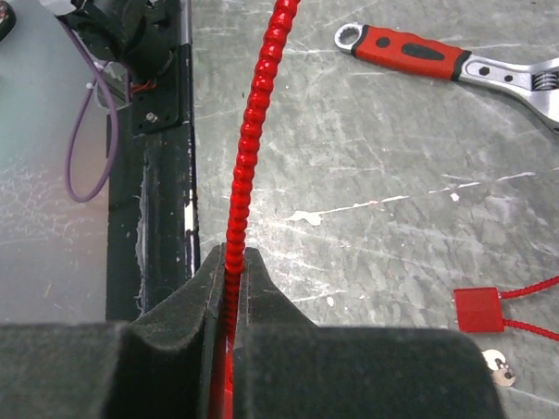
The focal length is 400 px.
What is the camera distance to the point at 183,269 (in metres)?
0.43

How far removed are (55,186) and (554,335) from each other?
565mm

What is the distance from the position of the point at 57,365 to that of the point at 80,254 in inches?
20.03

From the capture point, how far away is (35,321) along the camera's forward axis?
1.579 feet

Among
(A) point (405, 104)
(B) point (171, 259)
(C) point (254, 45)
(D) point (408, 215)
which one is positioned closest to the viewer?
(D) point (408, 215)

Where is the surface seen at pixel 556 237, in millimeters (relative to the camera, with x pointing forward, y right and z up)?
(327, 216, -22)

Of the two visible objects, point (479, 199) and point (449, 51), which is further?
point (449, 51)

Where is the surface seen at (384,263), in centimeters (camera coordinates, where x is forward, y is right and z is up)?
(36.5, 9.3, -4.8)

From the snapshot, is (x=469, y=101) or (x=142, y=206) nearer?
(x=469, y=101)

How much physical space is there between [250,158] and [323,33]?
15.50 inches

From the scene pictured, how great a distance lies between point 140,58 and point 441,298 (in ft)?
1.34

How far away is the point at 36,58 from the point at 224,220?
45.9 cm

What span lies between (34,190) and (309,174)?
15.67 inches

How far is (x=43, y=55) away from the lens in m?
0.61

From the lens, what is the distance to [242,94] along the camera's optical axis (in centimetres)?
46.3

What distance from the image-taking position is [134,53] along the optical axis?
45.2 centimetres

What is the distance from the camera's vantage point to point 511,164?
35.1cm

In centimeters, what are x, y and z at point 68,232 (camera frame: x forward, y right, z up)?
(49.9, -27.3, -3.0)

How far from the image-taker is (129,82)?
51.5cm

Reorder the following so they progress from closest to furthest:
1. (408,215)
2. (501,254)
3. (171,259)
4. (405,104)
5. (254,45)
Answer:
(501,254) < (408,215) < (405,104) < (171,259) < (254,45)

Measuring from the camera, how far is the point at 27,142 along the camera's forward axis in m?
0.57

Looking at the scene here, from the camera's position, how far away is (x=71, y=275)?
47.9 cm

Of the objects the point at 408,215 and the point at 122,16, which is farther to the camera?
the point at 122,16
